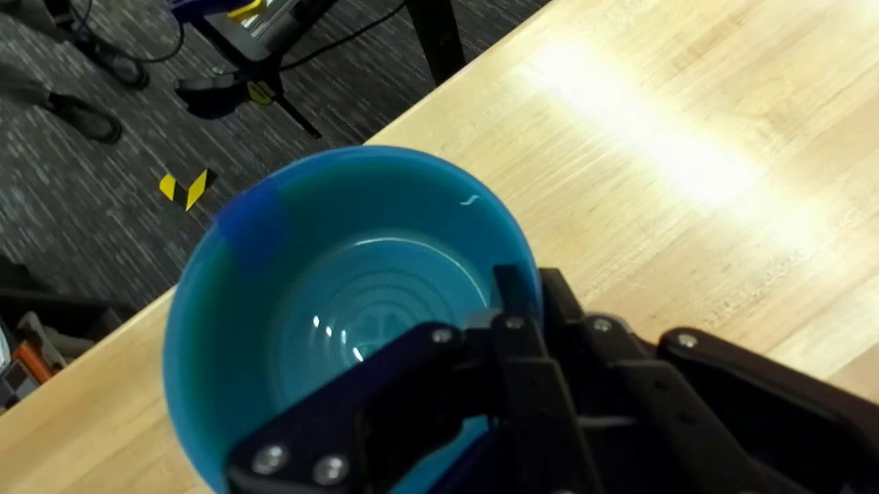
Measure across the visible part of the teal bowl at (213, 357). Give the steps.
Physical size ≈ 12.4 cm
Opposite edges: (165, 382), (489, 191)
Size in the image = √((489 − 165)² + (382 − 191)²) = 376 px
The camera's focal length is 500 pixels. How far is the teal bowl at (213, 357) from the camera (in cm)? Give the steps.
Depth = focal length × physical size ÷ size in the image = 500 × 12.4 ÷ 376 = 16.5 cm
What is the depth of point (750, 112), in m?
0.32
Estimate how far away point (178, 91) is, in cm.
58.2
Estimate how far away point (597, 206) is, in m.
0.33
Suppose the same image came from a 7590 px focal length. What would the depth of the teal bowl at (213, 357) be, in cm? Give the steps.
Depth = focal length × physical size ÷ size in the image = 7590 × 12.4 ÷ 376 = 250.3 cm
